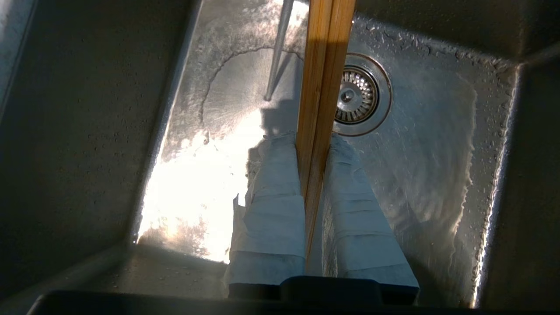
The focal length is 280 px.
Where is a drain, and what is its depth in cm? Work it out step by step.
Location: (364, 94)
Opposite edges: (358, 135), (371, 59)
Apparent size = √((371 - 358)² + (135 - 59)²) = 77 px
Physical size ≈ 11.4 cm
Distance from the camera = focal length · physical size / apparent size = 280 · 11.4 / 77 = 41.5 cm
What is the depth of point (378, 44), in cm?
41.1
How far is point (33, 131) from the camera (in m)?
0.188
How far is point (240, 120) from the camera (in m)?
0.389
